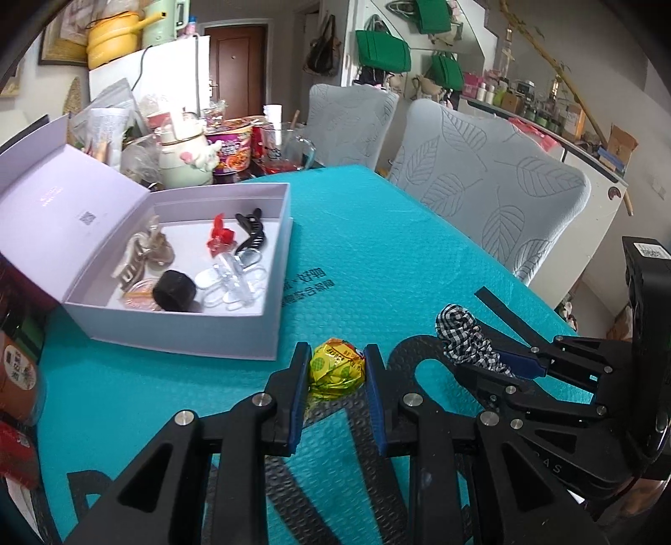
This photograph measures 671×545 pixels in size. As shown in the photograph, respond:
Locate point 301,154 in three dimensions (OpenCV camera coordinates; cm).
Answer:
(-6.0, -24.1, 43.7)

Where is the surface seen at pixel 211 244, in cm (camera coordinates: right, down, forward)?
(-14.9, -4.8, 28.8)

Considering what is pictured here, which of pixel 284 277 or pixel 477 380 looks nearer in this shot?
pixel 477 380

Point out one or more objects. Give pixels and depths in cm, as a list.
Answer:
- lilac box (176, 335): 17.5 cm
- teal table (377, 234): 34.3 cm
- lollipop (335, 369): 10.1 cm

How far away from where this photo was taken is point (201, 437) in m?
0.061

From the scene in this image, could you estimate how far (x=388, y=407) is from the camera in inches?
2.97

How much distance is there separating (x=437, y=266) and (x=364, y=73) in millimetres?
1926

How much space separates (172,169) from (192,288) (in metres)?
0.277

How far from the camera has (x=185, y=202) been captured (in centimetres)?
31.5

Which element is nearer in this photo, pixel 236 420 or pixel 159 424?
pixel 236 420

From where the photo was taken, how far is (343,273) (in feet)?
0.932

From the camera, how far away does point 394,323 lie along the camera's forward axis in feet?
0.786

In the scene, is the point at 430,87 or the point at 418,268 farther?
the point at 430,87

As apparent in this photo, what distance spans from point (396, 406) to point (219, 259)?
0.236m

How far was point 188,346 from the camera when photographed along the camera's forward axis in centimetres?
18.6

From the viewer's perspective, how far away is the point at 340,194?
409mm

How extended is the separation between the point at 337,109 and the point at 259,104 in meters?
3.280

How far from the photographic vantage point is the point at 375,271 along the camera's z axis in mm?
289
